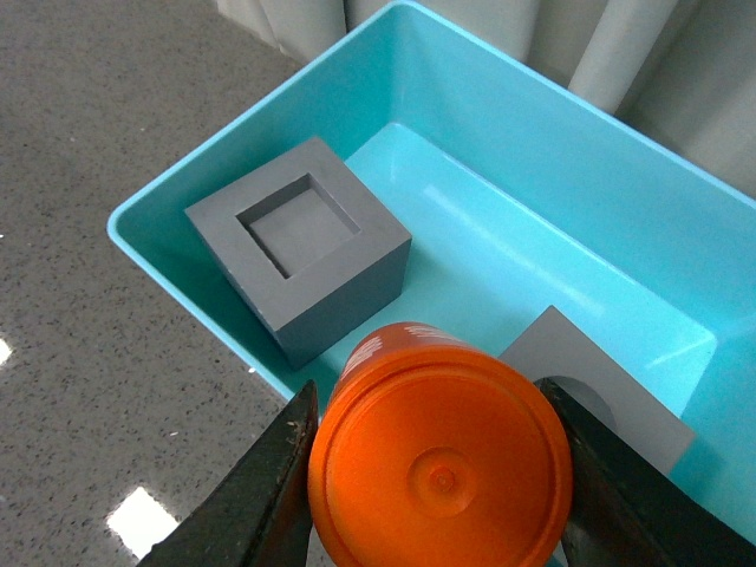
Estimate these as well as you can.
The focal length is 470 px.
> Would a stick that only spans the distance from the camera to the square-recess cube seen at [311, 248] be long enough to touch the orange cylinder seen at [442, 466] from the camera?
Yes
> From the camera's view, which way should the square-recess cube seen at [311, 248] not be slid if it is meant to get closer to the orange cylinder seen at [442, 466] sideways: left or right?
Left
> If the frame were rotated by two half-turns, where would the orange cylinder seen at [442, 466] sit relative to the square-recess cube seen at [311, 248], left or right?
Right
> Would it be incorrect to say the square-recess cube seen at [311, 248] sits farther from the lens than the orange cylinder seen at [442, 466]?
No
